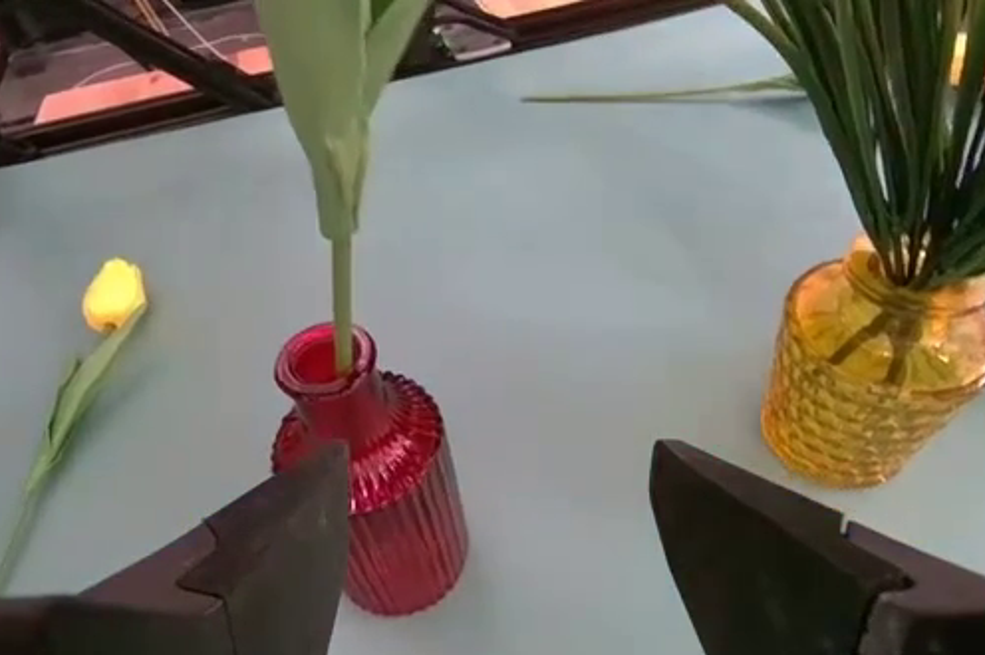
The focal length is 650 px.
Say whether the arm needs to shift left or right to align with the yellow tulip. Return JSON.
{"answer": "left"}

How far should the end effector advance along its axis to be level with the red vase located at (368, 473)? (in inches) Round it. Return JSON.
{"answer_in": 3}

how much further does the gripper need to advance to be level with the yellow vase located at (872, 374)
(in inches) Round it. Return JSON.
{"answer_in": 4}

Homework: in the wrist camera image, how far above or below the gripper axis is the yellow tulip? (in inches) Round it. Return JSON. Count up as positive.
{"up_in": 2}

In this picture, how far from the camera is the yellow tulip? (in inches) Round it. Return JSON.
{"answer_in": 4}

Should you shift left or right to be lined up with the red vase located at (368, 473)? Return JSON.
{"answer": "left"}

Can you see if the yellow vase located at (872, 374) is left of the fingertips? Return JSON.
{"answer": false}

